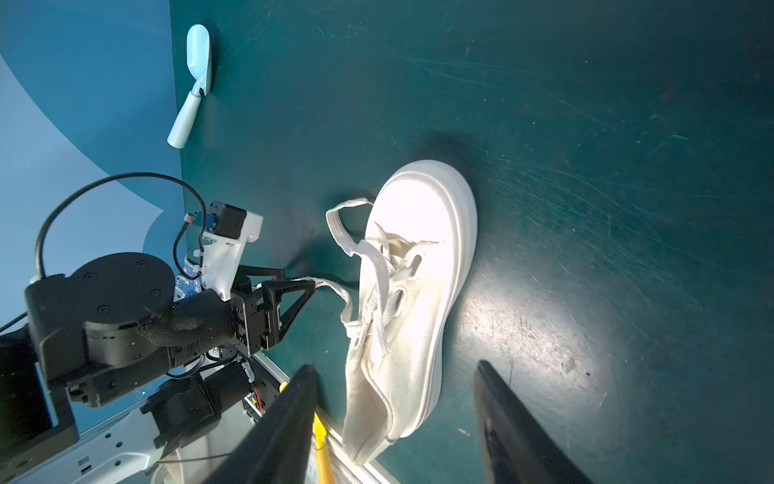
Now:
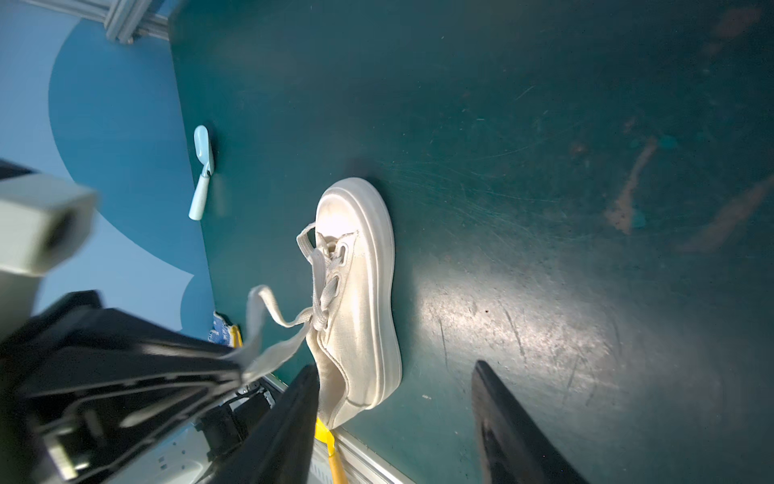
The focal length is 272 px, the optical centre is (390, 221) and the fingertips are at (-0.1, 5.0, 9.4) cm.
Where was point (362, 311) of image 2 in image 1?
[425, 340]
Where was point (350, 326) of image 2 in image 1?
[407, 356]
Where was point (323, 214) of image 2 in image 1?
[393, 203]
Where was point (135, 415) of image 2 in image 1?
out of view
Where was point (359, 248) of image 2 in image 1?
[441, 264]
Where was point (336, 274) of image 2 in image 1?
[401, 288]
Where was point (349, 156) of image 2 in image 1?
[428, 128]
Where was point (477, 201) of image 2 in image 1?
[627, 244]
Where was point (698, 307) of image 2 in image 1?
out of view
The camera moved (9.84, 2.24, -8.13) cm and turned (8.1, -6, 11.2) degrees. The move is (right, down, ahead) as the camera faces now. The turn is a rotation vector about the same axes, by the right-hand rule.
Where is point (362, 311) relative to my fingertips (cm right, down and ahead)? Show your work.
In image 1: (425, 340)
Lens distortion: small
Corrected for the turn = (425, 340) rotated by (-8.1, 6, -11.2) degrees = (487, 379)
Disparity in x = 487 − 362 = 125 px
Pixels from centre = 487 − 390 = 97 px
Depth = (focal length × move right − pixels from centre × move ahead) / disparity = (272 × 9.84 − 97 × (-8.13)) / 125 = (2676.48 − (-788.61)) / 125 = 3465.09 / 125 = 27.7 cm
Right of the camera ≈ -2.9 cm
Down from the camera ≈ 8.6 cm
Offset = (right, down, depth) − fingertips = (-2.9, 8.6, 27.7) − (-0.1, 5.0, 9.4) = (-2.8, 3.6, 18.3) cm
Would the fingertips close on that exact spot? no
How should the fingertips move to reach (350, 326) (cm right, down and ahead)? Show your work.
In image 1: (407, 356)
Lens distortion: small
Corrected for the turn = (407, 356) rotated by (-8.1, 6, -11.2) degrees = (471, 401)
Disparity in x = 471 − 350 = 121 px
Pixels from centre = 471 − 390 = 81 px
Depth = (focal length × move right − pixels from centre × move ahead) / disparity = (272 × 9.84 − 81 × (-8.13)) / 121 = (2676.48 − (-658.53)) / 121 = 3335.01 / 121 = 27.6 cm
Right of the camera ≈ -4.0 cm
Down from the camera ≈ 10.0 cm
Offset = (right, down, depth) − fingertips = (-4.0, 10.0, 27.6) − (-0.1, 5.0, 9.4) = (-3.9, 5.0, 18.2) cm
Would the fingertips close on that exact spot? no
